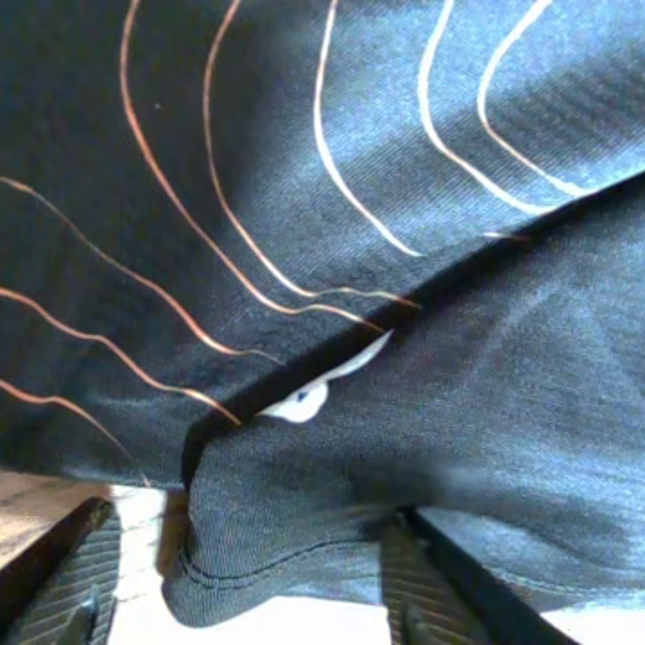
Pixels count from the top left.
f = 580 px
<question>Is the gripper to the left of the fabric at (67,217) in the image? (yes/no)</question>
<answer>No</answer>
